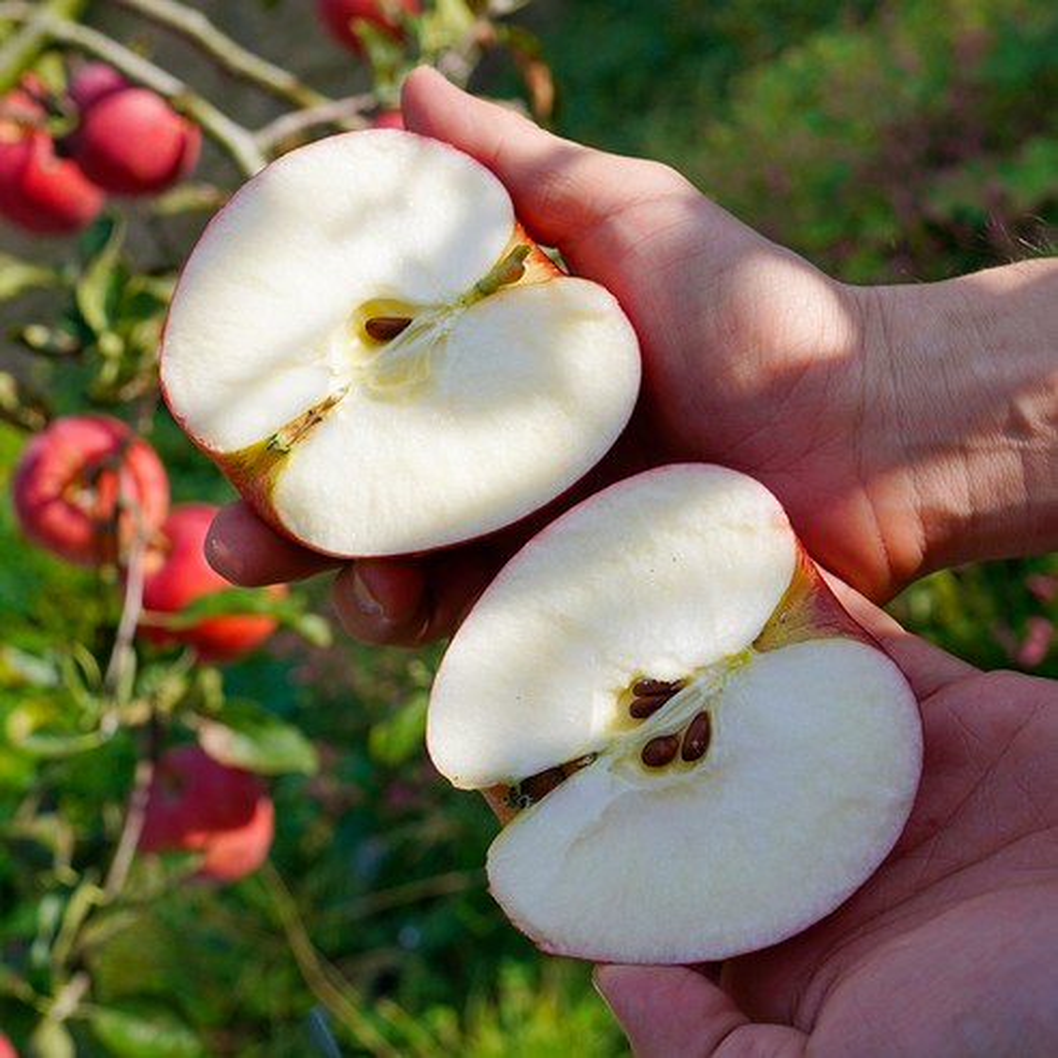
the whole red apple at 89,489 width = 0.073 meters
